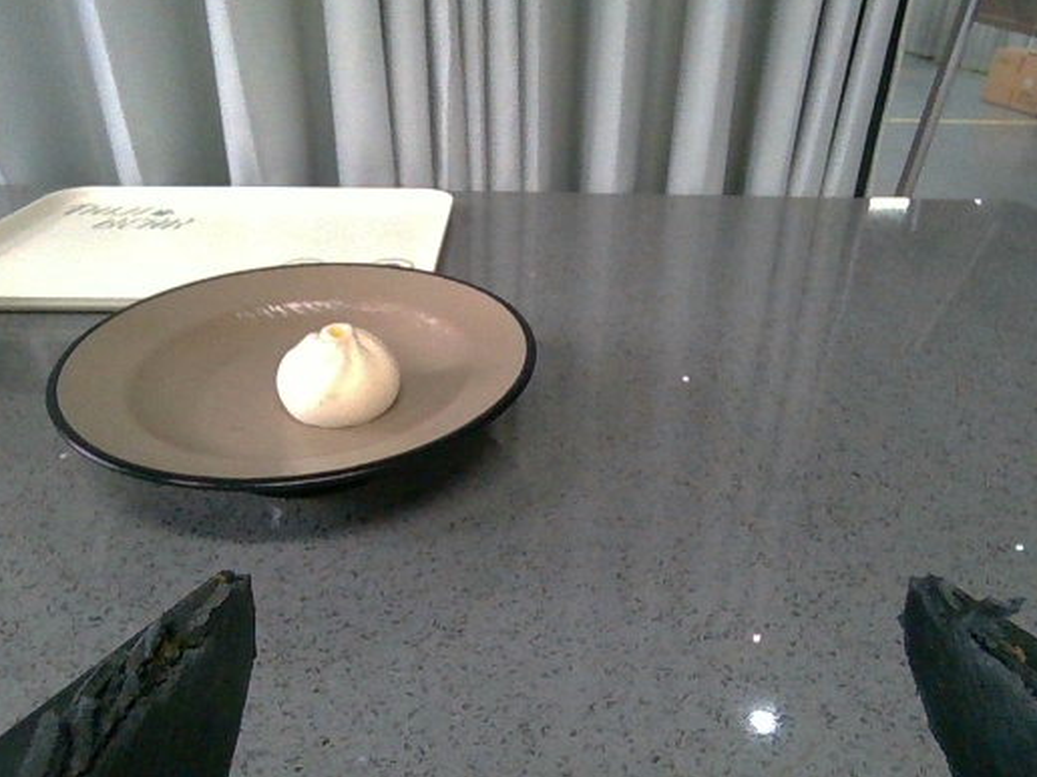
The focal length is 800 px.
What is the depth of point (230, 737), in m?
0.10
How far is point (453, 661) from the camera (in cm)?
27.9
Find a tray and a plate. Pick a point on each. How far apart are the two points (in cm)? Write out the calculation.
Tray: pixel (87, 247), depth ≈ 64.3 cm
Plate: pixel (163, 392), depth ≈ 38.1 cm
Offset across the image ≈ 21.3 cm
Depth offset = 64.3 - 38.1 = 26.2 cm
Straight-line distance = √(offset across the image² + depth offset²) = √(21.3² + 26.2²) = 33.8 cm
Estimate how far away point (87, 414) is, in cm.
33.4
